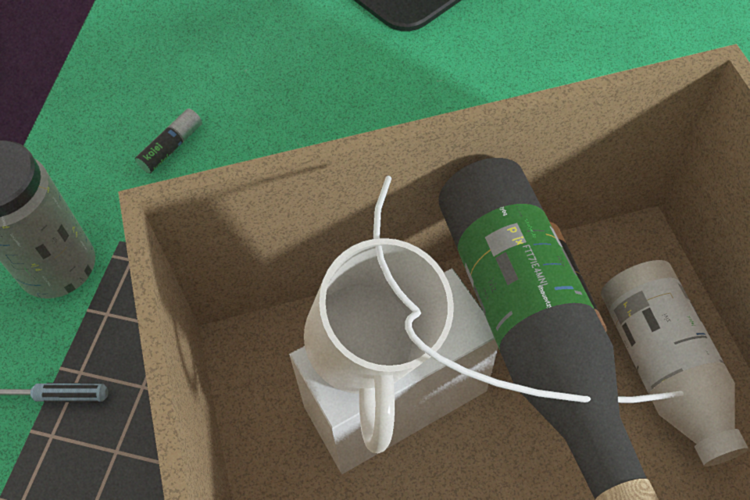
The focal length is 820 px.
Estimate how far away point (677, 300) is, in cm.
56.6
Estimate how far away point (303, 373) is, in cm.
49.7
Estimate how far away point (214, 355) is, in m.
0.61
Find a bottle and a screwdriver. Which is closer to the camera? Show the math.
Bottle: pixel (542, 319), depth ≈ 45.5 cm
Screwdriver: pixel (62, 392), depth ≈ 58.7 cm
Depths: 45.5 < 58.7
Answer: bottle
